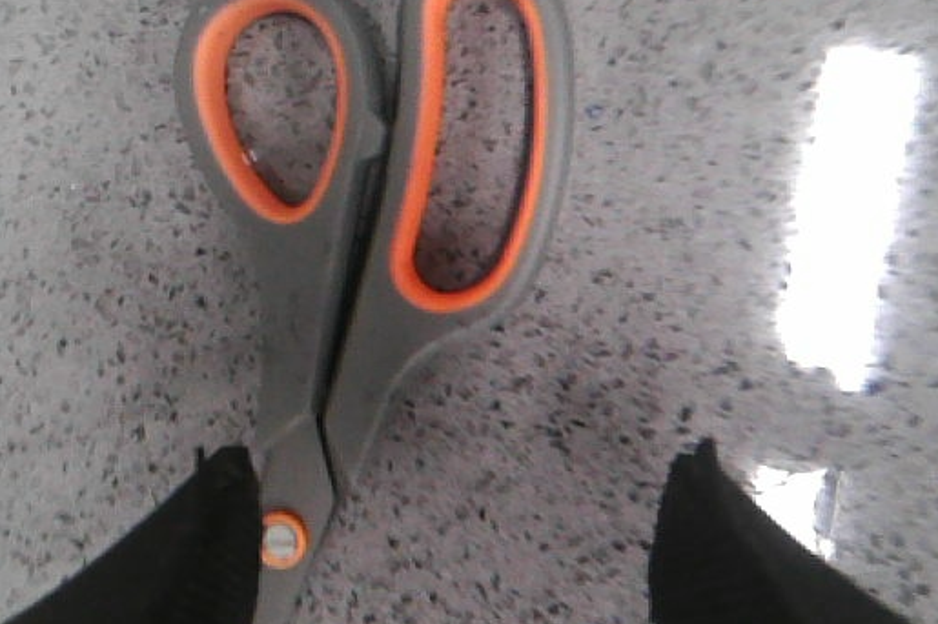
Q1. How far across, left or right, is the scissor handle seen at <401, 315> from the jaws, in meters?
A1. 0.010 m to the left

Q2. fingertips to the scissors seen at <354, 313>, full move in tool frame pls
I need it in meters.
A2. 0.020 m to the left, 0.000 m up and 0.063 m forward

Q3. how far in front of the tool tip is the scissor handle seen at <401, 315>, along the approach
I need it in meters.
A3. 0.060 m

